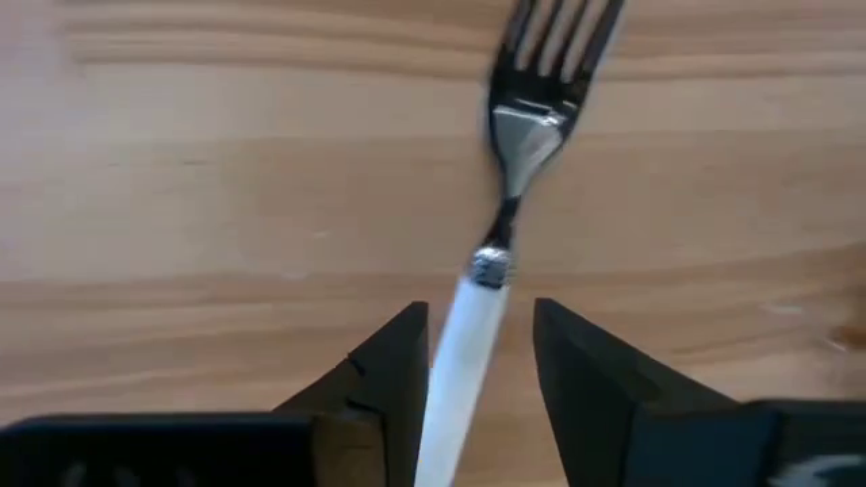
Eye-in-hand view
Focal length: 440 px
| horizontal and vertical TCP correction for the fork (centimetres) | right by 1 and up by 5 |
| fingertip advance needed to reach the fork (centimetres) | 1 |
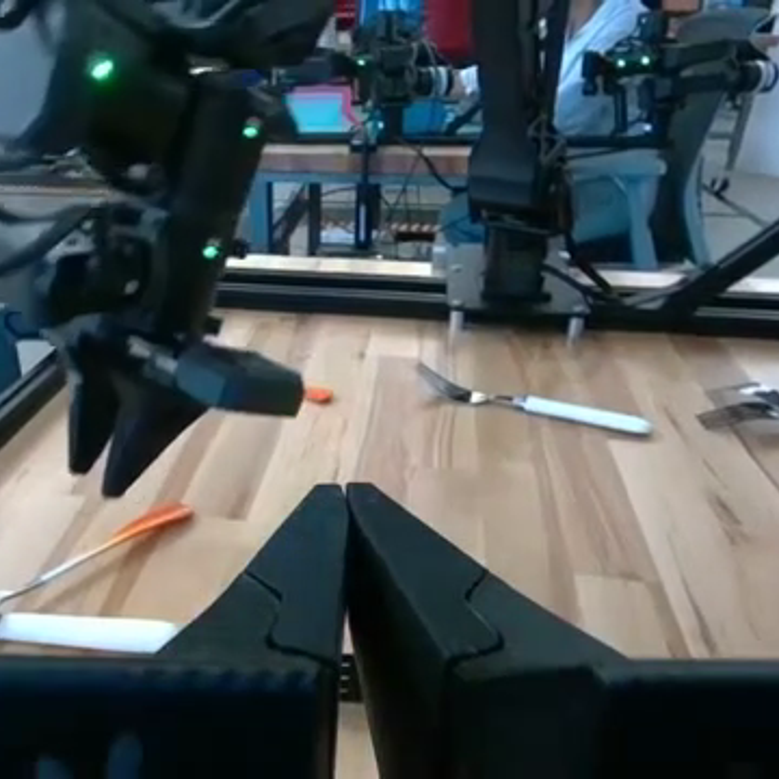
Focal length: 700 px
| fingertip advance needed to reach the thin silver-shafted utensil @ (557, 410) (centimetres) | 38 |
